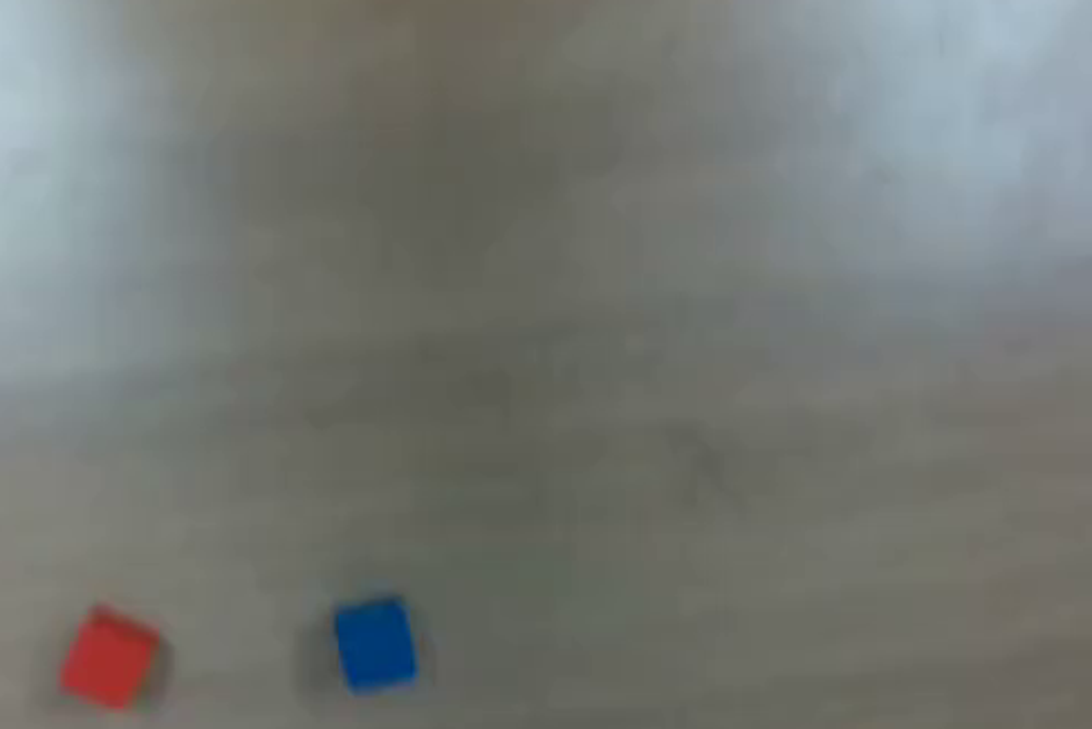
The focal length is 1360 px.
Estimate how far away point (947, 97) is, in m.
0.480
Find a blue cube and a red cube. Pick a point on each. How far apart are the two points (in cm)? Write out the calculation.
Blue cube: at (371, 631), depth: about 46.8 cm
Red cube: at (113, 653), depth: about 46.4 cm
Difference in the image plane: about 8.7 cm
Depth difference = 46.8 - 46.4 = 0.4 cm
Distance = sqrt(difference in the image plane^2 + depth difference^2) = sqrt(8.7^2 + 0.4^2) = 8.7 cm
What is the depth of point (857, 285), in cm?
48.7
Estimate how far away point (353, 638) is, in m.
0.469
